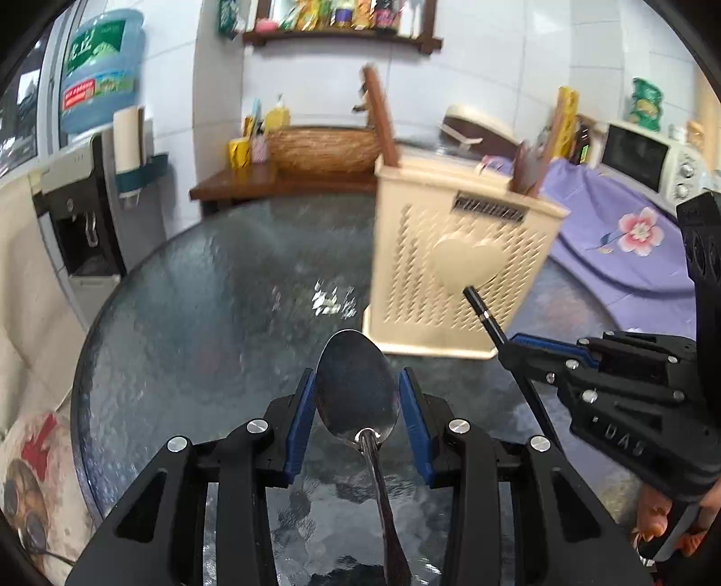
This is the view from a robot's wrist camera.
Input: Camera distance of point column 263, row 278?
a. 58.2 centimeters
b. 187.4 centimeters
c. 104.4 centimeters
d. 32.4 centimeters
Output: d
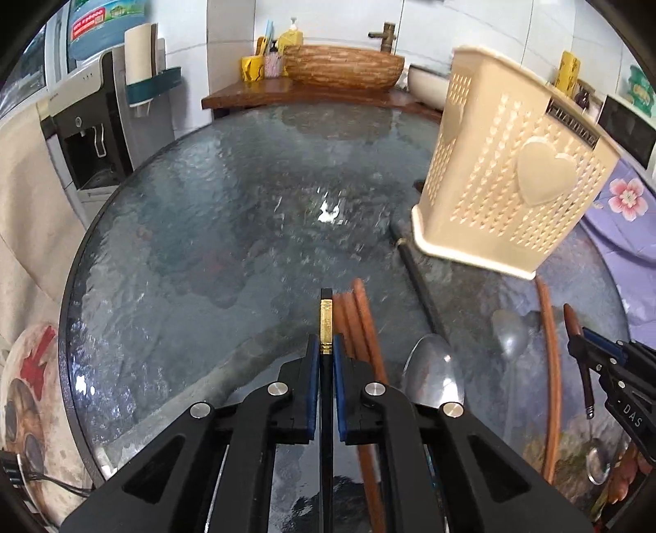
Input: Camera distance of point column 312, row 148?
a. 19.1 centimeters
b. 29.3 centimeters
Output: b
